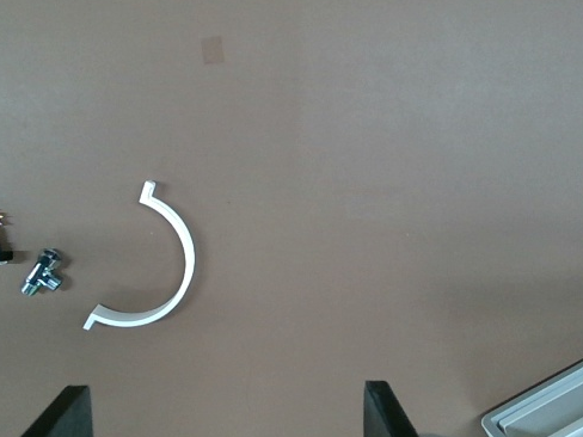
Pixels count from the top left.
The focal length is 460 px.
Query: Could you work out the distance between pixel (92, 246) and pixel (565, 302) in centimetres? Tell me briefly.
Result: Straight line: 59.1 cm.
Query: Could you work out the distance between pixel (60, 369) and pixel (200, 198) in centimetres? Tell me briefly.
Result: Straight line: 28.5 cm.
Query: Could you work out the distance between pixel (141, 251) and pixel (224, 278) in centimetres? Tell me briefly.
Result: Straight line: 10.6 cm.
